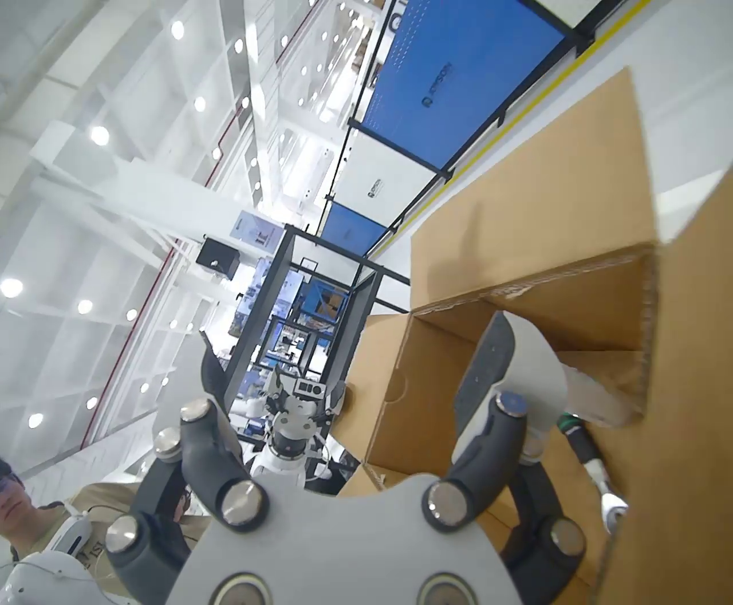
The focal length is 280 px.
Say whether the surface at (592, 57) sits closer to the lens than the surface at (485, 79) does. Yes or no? Yes
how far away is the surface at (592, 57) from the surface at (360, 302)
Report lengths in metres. Approx. 1.88 m
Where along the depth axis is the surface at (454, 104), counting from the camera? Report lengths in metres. Approx. 2.07 m
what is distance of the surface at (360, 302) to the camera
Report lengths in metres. Approx. 1.09 m
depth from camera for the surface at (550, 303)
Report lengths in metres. Approx. 0.24 m
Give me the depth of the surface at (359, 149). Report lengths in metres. Approx. 2.78 m
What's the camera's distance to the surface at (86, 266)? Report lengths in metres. Approx. 3.81 m
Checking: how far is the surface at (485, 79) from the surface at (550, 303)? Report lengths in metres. Approx. 2.42 m
